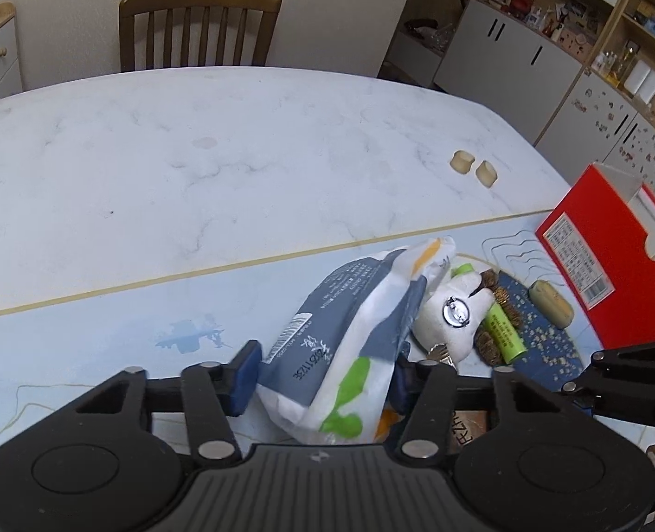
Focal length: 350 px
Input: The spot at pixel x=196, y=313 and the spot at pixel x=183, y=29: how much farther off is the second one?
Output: My estimate is 57.3 cm.
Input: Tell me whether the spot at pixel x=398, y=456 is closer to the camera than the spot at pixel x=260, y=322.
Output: yes
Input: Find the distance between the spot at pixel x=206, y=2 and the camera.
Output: That's 70.1 cm.
